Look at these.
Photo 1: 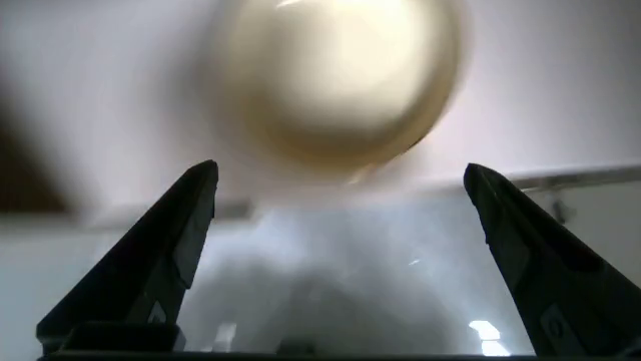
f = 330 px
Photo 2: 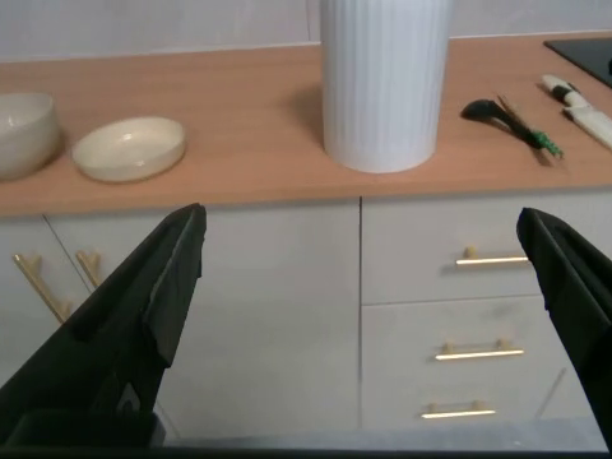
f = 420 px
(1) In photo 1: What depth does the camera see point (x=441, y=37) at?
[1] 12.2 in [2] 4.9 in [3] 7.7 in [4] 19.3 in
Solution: 3
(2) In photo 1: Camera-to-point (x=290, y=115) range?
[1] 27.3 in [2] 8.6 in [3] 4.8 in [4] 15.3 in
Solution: 2
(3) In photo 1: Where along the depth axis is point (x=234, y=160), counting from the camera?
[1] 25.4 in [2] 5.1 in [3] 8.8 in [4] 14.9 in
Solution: 3
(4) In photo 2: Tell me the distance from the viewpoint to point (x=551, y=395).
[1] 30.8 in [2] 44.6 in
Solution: 1
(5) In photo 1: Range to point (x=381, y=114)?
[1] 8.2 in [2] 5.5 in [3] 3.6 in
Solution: 1
